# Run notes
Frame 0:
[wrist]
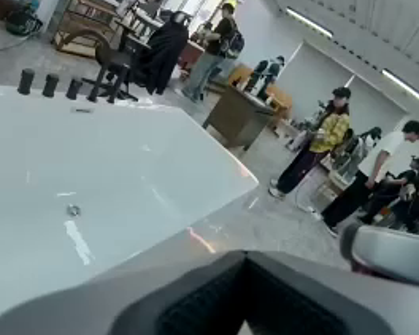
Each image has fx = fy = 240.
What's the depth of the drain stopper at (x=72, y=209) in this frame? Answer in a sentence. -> Looking through the camera, the drain stopper at (x=72, y=209) is about 3.3 feet away.
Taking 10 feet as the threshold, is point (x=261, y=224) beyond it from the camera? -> No.
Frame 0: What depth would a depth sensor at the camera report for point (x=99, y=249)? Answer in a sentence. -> From where the picture was taken, point (x=99, y=249) is about 3.1 feet away.
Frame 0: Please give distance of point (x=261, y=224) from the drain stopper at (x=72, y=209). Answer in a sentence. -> A straight line from point (x=261, y=224) to the drain stopper at (x=72, y=209) would be 5.1 feet long.
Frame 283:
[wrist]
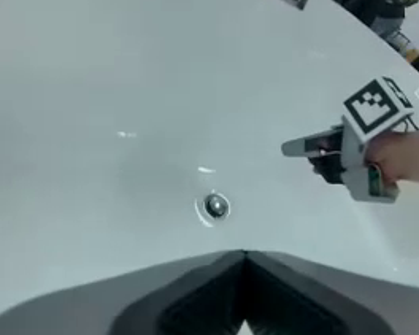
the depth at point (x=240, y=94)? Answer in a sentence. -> In camera coordinates, point (x=240, y=94) has a depth of 1.6 feet.
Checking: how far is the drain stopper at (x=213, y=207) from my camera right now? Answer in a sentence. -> From the viewpoint of this photo, the drain stopper at (x=213, y=207) is 1.7 feet away.
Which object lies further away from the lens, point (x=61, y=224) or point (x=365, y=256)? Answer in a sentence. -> Comparing point (x=365, y=256) and point (x=61, y=224), the more distant object is point (x=365, y=256).
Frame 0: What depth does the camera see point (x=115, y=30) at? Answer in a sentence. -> The camera is separated from point (x=115, y=30) by 9.1 feet.
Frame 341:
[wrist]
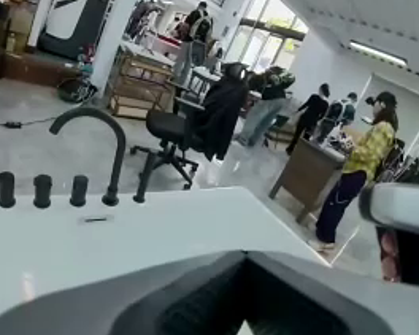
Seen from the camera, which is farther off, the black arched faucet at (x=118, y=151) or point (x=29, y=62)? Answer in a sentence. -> Of the black arched faucet at (x=118, y=151) and point (x=29, y=62), the one farther from the camera is point (x=29, y=62).
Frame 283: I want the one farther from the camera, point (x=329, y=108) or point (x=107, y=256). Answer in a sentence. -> Of point (x=329, y=108) and point (x=107, y=256), the camera is farther from point (x=329, y=108).
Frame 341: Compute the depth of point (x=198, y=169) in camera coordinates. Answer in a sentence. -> Point (x=198, y=169) appears at a camera distance of 7.9 feet.
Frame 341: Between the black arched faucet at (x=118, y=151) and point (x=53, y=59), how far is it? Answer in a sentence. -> The black arched faucet at (x=118, y=151) lies at a distance from point (x=53, y=59) of about 8.7 feet.
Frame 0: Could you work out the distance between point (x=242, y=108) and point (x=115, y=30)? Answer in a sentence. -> The Euclidean distance from point (x=242, y=108) to point (x=115, y=30) measures 6.5 feet.
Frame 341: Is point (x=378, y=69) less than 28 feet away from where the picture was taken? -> Yes.
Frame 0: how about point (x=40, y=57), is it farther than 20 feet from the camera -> No.
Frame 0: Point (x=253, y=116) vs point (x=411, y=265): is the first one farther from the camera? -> Yes.
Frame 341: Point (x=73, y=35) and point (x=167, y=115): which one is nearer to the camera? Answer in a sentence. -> Comparing point (x=73, y=35) with point (x=167, y=115), the nearer to the camera is point (x=167, y=115).
